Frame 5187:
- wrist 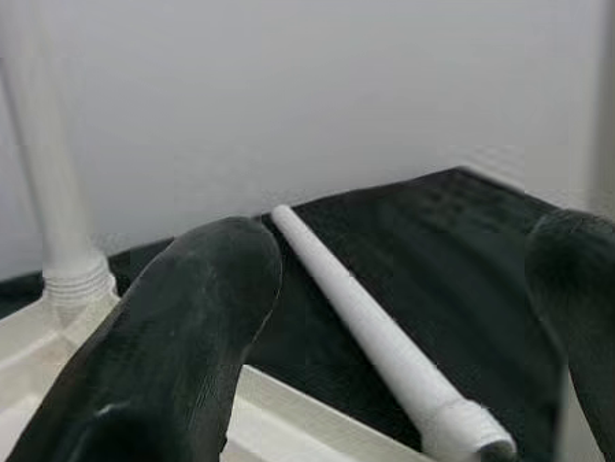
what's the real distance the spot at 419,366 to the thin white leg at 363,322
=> 62 mm.
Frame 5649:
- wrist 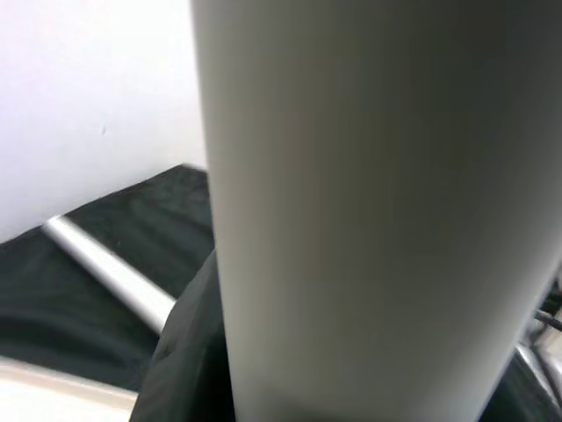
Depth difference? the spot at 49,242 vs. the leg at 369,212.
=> 447 mm.
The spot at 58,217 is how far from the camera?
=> 511 mm.
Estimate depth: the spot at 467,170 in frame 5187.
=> 772 mm.
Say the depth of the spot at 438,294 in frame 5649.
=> 46 mm.
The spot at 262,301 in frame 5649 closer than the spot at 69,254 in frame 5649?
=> Yes.
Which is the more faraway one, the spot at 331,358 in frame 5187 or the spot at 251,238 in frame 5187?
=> The spot at 331,358 in frame 5187.
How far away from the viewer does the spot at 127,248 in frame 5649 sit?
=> 497 mm.
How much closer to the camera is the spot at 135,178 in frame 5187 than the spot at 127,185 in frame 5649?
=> 105 mm.
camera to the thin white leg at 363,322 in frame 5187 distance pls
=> 401 mm.
